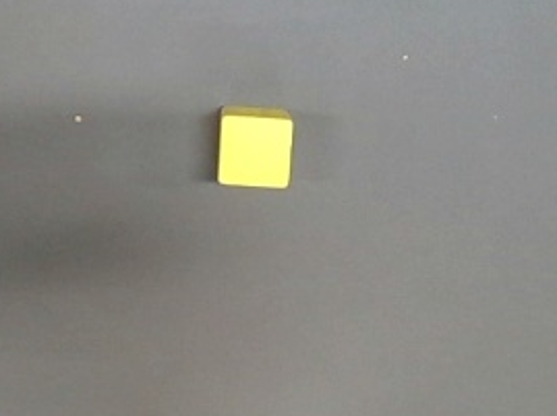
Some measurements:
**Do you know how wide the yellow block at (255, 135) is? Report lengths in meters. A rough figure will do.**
about 0.05m

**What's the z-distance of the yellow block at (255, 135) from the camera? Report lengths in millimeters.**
about 557mm

